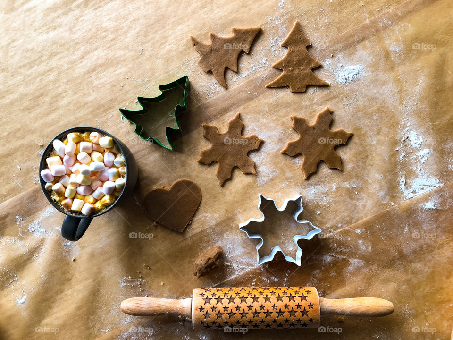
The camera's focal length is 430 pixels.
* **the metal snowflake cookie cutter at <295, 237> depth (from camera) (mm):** 498
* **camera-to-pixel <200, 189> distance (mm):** 506
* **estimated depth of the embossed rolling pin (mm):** 457
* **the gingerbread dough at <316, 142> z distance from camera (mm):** 503
